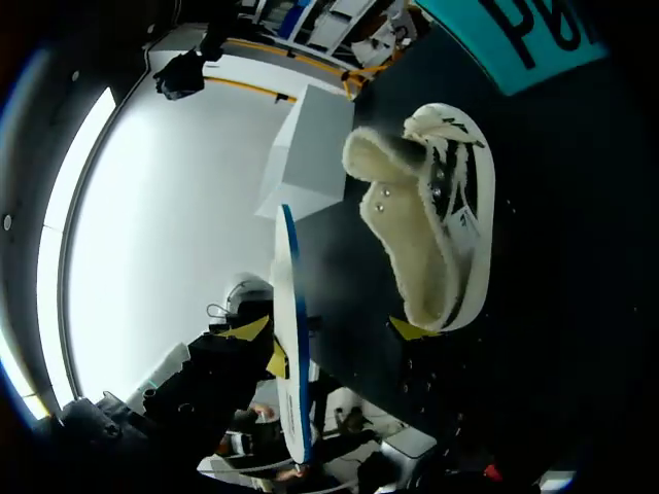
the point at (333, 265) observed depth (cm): 45.3
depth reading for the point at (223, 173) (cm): 145.1
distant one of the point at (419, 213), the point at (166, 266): point at (166, 266)
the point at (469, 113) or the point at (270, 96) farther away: point at (270, 96)
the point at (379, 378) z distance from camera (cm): 26.6
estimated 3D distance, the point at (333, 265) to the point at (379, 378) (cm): 24.9
